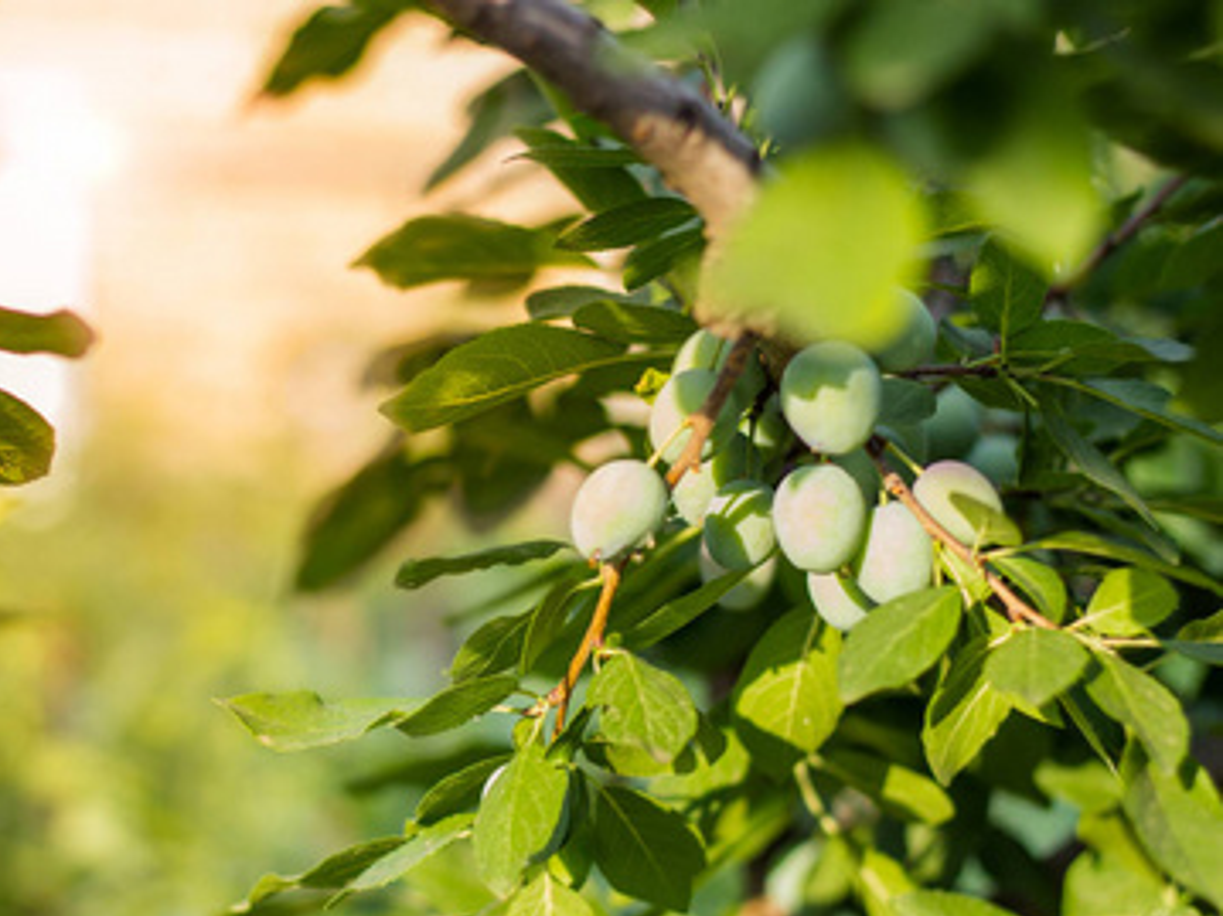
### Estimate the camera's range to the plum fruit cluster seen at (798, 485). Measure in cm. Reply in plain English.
Roughly 58.5 centimeters from the viewpoint.

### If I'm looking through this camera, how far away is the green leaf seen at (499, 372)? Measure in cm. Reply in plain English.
60.2 centimeters, roughly.

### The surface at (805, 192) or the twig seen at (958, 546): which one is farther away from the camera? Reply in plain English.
Farther: the twig seen at (958, 546)

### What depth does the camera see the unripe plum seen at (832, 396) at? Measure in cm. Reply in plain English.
Its depth is about 56.5 centimeters.

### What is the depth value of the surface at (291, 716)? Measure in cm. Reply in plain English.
About 60.9 centimeters.

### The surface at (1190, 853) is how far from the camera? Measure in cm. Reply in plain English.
Roughly 59.6 centimeters.

